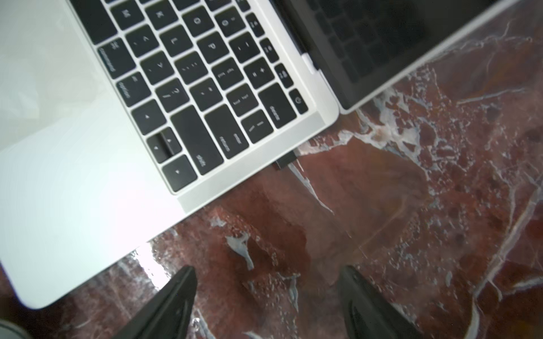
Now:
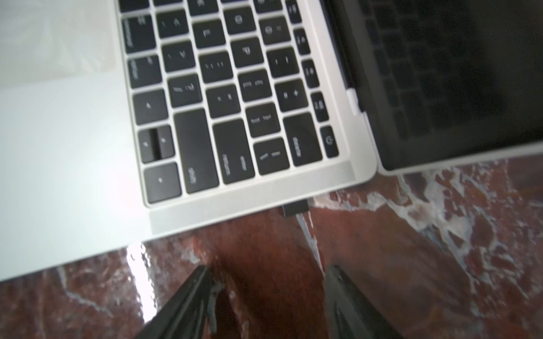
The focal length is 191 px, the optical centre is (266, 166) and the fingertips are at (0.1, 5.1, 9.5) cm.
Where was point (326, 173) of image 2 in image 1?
[302, 126]
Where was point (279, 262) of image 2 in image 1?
[285, 204]
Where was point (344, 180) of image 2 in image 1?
[317, 128]
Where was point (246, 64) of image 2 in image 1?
[215, 58]
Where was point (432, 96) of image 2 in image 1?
[369, 40]
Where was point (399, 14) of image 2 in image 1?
out of view
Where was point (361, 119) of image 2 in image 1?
[318, 76]
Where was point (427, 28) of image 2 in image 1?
out of view
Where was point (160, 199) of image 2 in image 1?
[182, 186]
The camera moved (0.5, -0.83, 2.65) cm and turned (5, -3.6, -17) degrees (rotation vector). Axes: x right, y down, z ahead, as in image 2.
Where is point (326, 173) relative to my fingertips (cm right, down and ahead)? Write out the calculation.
Match in image 1: (302, 126)
Lens distortion: small, but non-square pixels can throw off triangulation
Depth by eye ≈ 10.2 cm
Right of the camera = (x - centre x) × depth / focal length = (326 - 266) × 10.2 / 191 = 3.2 cm
Down from the camera = (y - centre y) × depth / focal length = (173 - 166) × 10.2 / 191 = 0.4 cm
From the fingertips = (right, down, depth) - fingertips = (3.2, 0.4, 10.2) - (0.1, 5.1, 9.5) = (3.1, -4.7, 0.7) cm
Is that point where the fingertips would close? no
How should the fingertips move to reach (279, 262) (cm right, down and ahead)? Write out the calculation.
Match in image 1: (285, 204)
Lens distortion: small
Corrected for the turn = (285, 204) rotated by (-5, 3.6, 17) degrees = (283, 228)
Shift in y = 228 - 262 = -34 px
Pixels from centre = 228 - 166 = 62 px
Depth = (focal length × move down - pixels from centre × move ahead) / shift = (191 × (-0.83) - 62 × 2.65) / (-34) = (-158.53 - 164.3) / (-34) = -322.83 / (-34) = 9.5 cm
Right of the camera ≈ 0.6 cm
Down from the camera ≈ 4.4 cm
From the fingertips = (right, down, depth) - fingertips = (0.6, 4.4, 9.5) - (0.1, 5.1, 9.5) = (0.5, -0.7, 0.0) cm
Is that point where the fingertips would close? yes
